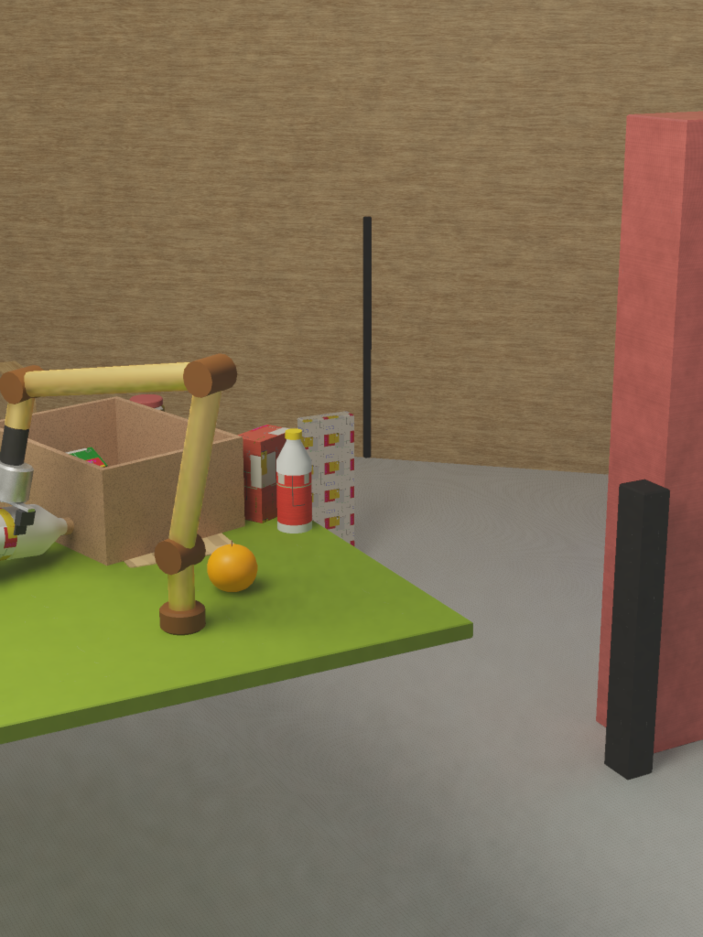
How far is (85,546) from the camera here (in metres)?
2.62

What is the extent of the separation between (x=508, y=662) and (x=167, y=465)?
6.172 feet

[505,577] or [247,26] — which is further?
[247,26]

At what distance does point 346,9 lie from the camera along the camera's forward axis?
18.578ft

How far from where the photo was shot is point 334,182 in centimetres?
586.3

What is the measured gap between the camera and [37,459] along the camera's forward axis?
8.786 feet

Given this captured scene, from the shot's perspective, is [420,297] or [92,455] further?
[420,297]

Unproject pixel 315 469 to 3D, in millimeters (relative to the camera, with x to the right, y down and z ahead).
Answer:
(-114, 4, 4746)

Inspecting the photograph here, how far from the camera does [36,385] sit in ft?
7.88

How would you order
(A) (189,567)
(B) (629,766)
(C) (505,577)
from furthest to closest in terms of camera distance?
(C) (505,577) → (B) (629,766) → (A) (189,567)

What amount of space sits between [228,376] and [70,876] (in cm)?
150.6

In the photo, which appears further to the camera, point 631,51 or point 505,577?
point 631,51

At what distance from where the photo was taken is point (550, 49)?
552.6 cm

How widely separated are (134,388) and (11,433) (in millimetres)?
305

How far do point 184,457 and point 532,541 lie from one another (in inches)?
122.98

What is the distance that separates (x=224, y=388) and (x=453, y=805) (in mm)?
1645

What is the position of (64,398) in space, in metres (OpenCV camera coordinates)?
(-1.218, -0.297, 6.416)

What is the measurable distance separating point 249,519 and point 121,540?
30.1cm

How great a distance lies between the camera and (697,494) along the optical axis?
3.57 m

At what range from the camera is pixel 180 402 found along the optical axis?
6.29 metres

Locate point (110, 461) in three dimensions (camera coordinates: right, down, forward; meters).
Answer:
(-0.480, -0.014, 3.010)

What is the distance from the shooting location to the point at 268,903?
3.11 m

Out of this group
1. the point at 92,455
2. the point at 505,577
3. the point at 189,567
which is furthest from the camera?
the point at 505,577
